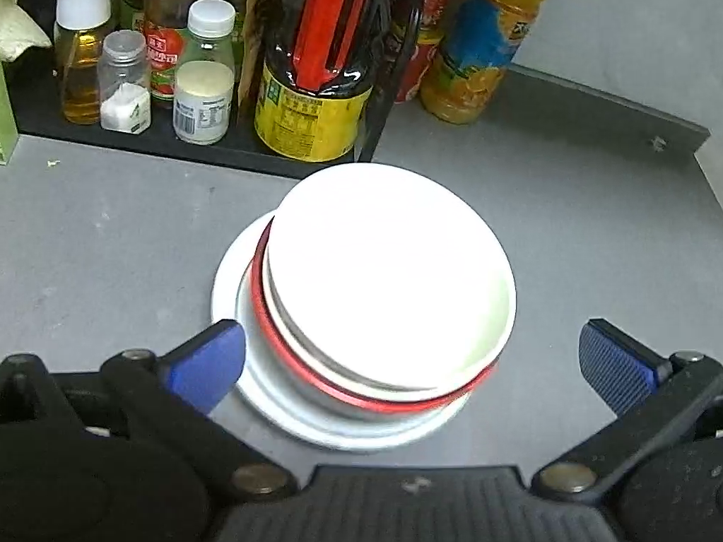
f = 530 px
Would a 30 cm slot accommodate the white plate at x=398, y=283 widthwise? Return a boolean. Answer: True
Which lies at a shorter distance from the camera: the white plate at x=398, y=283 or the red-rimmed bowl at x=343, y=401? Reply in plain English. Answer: The red-rimmed bowl, I think.
